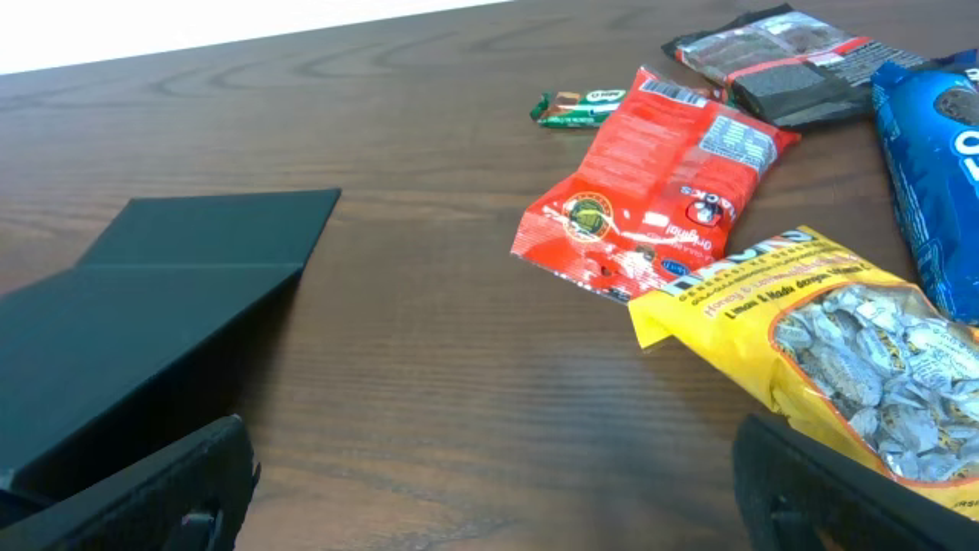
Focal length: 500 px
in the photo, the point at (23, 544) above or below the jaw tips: below
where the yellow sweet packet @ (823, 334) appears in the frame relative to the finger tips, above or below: above
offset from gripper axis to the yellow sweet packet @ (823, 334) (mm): 130 right, 29 down
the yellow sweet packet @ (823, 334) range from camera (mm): 190
